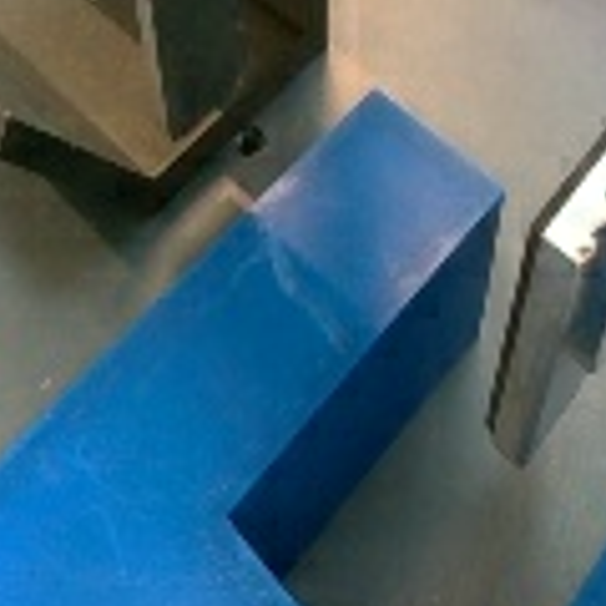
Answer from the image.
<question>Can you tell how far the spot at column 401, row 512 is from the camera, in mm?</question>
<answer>140mm</answer>
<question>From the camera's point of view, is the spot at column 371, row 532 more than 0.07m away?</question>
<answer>yes</answer>
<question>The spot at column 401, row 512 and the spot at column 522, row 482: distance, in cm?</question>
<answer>2.3cm</answer>
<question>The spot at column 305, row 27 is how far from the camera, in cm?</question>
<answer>19.5cm</answer>
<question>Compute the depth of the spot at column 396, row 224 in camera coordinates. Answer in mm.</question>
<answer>133mm</answer>
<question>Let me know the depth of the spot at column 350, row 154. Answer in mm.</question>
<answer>142mm</answer>
